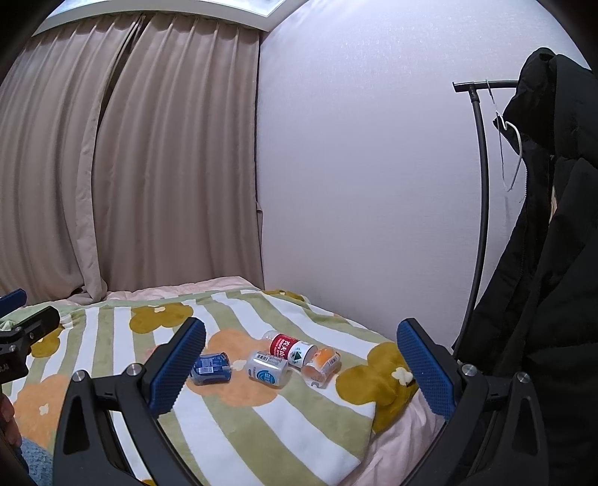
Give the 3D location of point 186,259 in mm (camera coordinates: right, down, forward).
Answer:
(-636, 26, 1191)

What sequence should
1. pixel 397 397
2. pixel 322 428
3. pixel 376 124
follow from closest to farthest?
pixel 322 428 → pixel 397 397 → pixel 376 124

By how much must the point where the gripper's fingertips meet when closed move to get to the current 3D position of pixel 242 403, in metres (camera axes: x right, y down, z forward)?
(-0.103, 0.226, 0.209)

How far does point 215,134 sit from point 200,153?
0.511 feet

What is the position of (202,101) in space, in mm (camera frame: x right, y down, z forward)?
(-580, -923, 1064)

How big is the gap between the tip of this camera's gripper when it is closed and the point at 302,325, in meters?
0.515

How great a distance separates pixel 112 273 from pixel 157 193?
0.497 m

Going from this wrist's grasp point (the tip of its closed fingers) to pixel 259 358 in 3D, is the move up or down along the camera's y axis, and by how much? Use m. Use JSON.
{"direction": "down", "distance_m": 0.159}

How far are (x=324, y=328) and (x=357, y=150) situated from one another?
62.4 centimetres

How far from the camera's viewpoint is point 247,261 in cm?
141.5

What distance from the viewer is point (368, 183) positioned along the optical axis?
759 mm

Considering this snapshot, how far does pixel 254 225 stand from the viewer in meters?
1.379

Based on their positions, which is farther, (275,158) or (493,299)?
(275,158)

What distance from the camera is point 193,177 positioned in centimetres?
114.6

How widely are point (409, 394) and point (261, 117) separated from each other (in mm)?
1496

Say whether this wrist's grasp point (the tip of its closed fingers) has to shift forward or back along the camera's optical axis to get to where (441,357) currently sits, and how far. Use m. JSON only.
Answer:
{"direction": "back", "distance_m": 0.052}

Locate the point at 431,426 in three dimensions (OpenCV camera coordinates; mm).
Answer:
(263, 343, 305)

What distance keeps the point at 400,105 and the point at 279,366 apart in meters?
0.815

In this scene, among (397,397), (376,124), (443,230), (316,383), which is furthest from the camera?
(376,124)

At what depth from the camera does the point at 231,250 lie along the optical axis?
1.341m

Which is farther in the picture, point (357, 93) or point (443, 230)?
point (357, 93)

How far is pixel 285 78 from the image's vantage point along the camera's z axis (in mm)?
1002

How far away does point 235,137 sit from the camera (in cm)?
125.3

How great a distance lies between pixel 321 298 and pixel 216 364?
0.699m

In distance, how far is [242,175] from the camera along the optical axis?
51.96 inches

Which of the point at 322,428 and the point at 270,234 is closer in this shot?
the point at 322,428

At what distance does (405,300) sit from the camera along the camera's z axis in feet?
2.317
